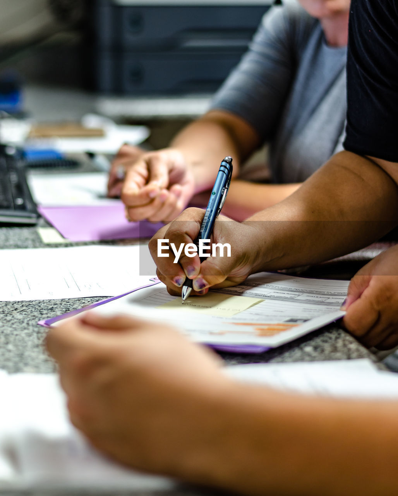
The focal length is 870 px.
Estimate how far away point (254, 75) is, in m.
1.416
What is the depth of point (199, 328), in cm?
74.6
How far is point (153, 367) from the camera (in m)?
0.587
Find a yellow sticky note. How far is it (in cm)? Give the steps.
Position in the image: (212, 304)
Edge pixels: (158, 306), (263, 300)
Apparent span = sqrt((263 - 158)^2 + (306 - 300)^2) = 105 px
Physical span: about 9.8 cm
Depth = focal length * physical span / apparent span = 870 * 9.8 / 105 = 81.2 cm
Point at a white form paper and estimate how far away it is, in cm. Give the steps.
Position in the image: (253, 322)
Edge pixels: (96, 310), (340, 304)
Apparent span = sqrt((340 - 96)^2 + (310 - 304)^2) = 244 px
Physical span: about 22.2 cm
Depth = focal length * physical span / apparent span = 870 * 22.2 / 244 = 79.2 cm
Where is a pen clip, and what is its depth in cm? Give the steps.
Position in the image: (224, 194)
Edge pixels: (217, 216), (231, 173)
Apparent span = sqrt((231 - 217)^2 + (216 - 173)^2) = 45 px
Physical span: about 4.4 cm
Depth = focal length * physical span / apparent span = 870 * 4.4 / 45 = 85.1 cm
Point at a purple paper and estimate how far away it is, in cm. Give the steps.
Position in the image: (97, 222)
Edge pixels: (40, 213), (158, 229)
Apparent span = sqrt((158 - 40)^2 + (229 - 213)^2) = 119 px
Physical span: about 15.8 cm
Depth = focal length * physical span / apparent span = 870 * 15.8 / 119 = 115.5 cm
